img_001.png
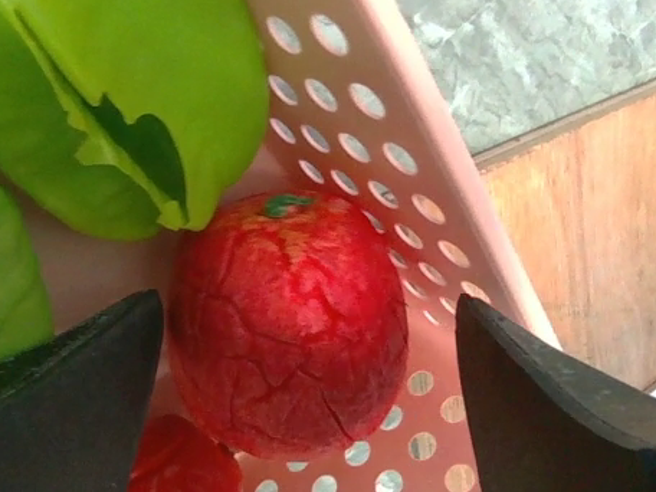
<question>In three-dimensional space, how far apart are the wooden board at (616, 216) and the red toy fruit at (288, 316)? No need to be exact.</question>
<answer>20 centimeters.</answer>
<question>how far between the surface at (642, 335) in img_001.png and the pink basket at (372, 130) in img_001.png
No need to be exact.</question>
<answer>26 centimeters.</answer>
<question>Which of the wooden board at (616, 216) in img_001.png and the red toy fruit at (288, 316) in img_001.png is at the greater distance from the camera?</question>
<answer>The wooden board.</answer>
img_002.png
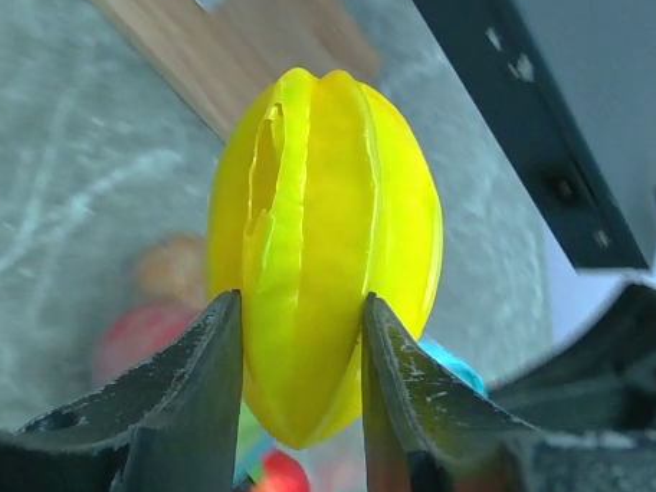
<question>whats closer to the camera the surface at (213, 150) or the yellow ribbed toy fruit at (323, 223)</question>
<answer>The yellow ribbed toy fruit at (323, 223).</answer>
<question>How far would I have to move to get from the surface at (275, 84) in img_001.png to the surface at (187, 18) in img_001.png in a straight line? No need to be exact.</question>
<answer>3 centimeters.</answer>
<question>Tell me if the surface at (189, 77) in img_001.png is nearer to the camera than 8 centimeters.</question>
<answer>No.</answer>
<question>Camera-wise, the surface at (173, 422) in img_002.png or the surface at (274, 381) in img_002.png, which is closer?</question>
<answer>The surface at (173, 422) in img_002.png.</answer>
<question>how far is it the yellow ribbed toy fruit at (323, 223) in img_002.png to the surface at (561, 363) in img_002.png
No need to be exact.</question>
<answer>18 centimeters.</answer>
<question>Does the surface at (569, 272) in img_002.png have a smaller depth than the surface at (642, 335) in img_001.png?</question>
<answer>No.</answer>
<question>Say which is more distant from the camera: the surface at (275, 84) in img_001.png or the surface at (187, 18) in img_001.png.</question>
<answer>The surface at (275, 84) in img_001.png.</answer>
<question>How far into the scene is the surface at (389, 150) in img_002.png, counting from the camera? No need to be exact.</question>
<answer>15 centimeters.</answer>
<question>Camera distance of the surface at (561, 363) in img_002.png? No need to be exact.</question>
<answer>27 centimeters.</answer>
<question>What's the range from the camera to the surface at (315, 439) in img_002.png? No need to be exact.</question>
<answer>15 centimeters.</answer>
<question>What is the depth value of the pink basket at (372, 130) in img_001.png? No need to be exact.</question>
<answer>13 centimeters.</answer>
